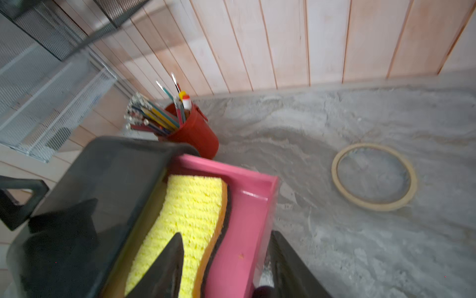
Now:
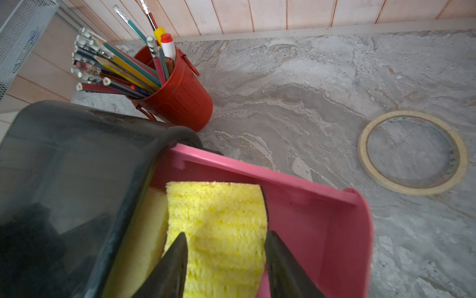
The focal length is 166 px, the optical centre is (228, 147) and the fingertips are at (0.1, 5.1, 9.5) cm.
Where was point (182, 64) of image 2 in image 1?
[195, 113]
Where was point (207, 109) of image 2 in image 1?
[213, 145]
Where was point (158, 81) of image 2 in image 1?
[178, 124]
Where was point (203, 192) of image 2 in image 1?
[188, 181]
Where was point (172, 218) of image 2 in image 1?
[167, 196]
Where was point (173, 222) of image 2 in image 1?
[167, 198]
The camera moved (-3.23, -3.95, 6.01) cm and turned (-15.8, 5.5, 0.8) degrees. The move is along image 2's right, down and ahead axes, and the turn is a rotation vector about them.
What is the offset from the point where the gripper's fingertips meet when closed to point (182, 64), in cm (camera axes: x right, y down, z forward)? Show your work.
Same point in image 1: (195, 113)
Lens distortion: small
Corrected for the turn = (195, 113) rotated by (15.8, -5.5, -0.8) degrees = (173, 60)
Disparity in x = 173 - 182 = -9 px, too small to triangulate
Depth by eye ≈ 23.3 cm
Right of the camera ≈ -6.4 cm
Down from the camera ≈ -10.8 cm
Offset = (right, down, depth) - fingertips = (-6.4, -10.8, 23.3) - (0.1, 5.1, 9.5) = (-6.5, -15.9, 13.8) cm
Between the fingers? no
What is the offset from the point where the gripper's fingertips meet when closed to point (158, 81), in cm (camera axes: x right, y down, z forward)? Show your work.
Same point in image 1: (178, 124)
Lens distortion: small
Corrected for the turn = (178, 124) rotated by (15.8, -5.5, -0.8) degrees = (154, 73)
Disparity in y = 73 - 81 = -8 px, too small to triangulate
Depth by eye ≈ 23.0 cm
Right of the camera ≈ -9.6 cm
Down from the camera ≈ -8.5 cm
Offset = (right, down, depth) - fingertips = (-9.6, -8.5, 23.0) - (0.1, 5.1, 9.5) = (-9.7, -13.6, 13.5) cm
Between the fingers? no
